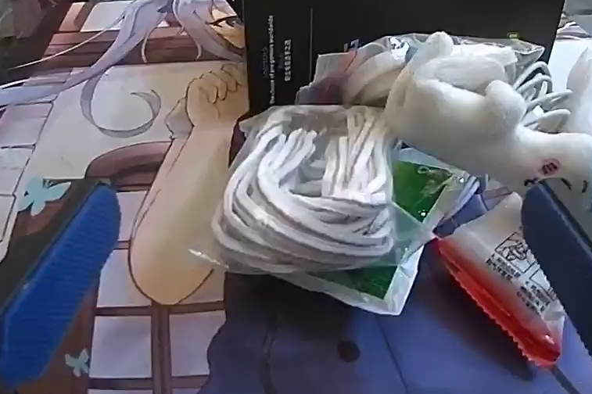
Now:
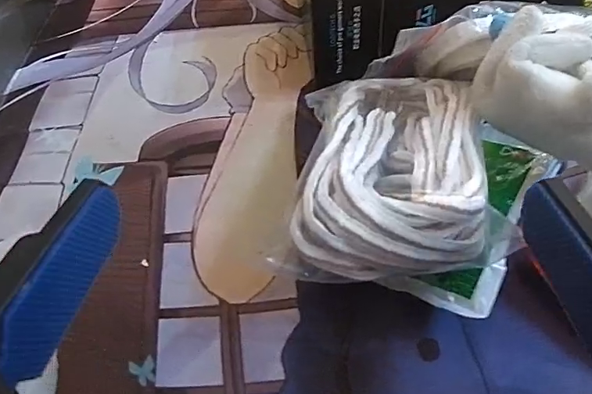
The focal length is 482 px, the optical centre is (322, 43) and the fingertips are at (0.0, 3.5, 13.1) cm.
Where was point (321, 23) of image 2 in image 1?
[254, 55]
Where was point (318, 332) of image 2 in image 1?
[241, 331]
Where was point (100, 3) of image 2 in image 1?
[57, 39]
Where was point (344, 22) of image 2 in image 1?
[275, 54]
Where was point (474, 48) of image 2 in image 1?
[391, 75]
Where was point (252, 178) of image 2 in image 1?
[189, 195]
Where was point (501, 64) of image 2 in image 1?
[410, 84]
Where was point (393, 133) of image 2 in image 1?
[314, 149]
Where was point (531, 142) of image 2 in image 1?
[445, 159]
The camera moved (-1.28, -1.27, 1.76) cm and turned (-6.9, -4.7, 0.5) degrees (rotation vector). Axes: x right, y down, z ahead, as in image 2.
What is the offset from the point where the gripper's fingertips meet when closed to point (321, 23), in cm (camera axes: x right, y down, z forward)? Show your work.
Match in image 1: (254, 55)
Lens distortion: small
Corrected for the turn = (254, 55) rotated by (6.9, 4.7, -0.5) degrees = (294, -3)
Shift in x = 294 - 321 = -27 px
Pixels from centre = 294 - 322 = -28 px
Depth = (focal length · move right - pixels from centre · move ahead) / shift = (482 · (-1.28) - (-28) · 1.76) / (-27) = (-616.96 - (-49.28)) / (-27) = -567.68 / (-27) = 21.0 cm
Right of the camera = (x - centre x) · depth / focal length = (321 - 322) · 21.0 / 482 = 0.0 cm
Down from the camera = (y - centre y) · depth / focal length = (23 - 43) · 21.0 / 482 = -0.9 cm
From the fingertips = (right, down, depth) - fingertips = (0.0, -0.9, 21.0) - (0.0, 3.5, 13.1) = (0.0, -4.4, 7.9) cm
Between the fingers? no
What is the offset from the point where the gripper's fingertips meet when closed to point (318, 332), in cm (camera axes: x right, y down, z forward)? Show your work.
Match in image 1: (241, 331)
Lens distortion: large, but it mostly cancels out here
Corrected for the turn = (241, 331) rotated by (6.9, 4.7, -0.5) degrees = (287, 255)
Shift in y = 255 - 332 = -77 px
Pixels from centre = 255 - 43 = 212 px
Depth = (focal length · move down - pixels from centre · move ahead) / shift = (482 · (-1.27) - 212 · 1.76) / (-77) = (-612.14 - 373.12) / (-77) = -985.26 / (-77) = 12.8 cm
Right of the camera ≈ -0.1 cm
Down from the camera ≈ 8.8 cm
From the fingertips = (right, down, depth) - fingertips = (-0.1, 8.8, 12.8) - (0.0, 3.5, 13.1) = (-0.1, 5.3, -0.3) cm
Between the fingers? no
